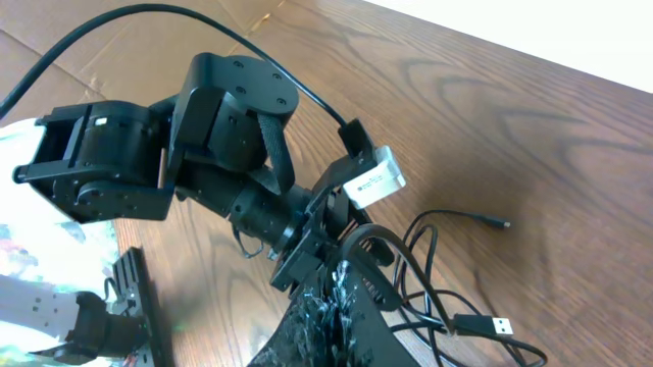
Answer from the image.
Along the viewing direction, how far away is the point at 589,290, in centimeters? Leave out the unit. 32.6
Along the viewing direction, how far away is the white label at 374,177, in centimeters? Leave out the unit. 23.7
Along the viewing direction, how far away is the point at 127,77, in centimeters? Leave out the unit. 83.2
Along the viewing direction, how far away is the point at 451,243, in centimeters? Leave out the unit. 41.0
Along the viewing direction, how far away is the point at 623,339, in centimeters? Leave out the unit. 29.9
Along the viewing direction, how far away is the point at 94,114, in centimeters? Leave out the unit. 23.5
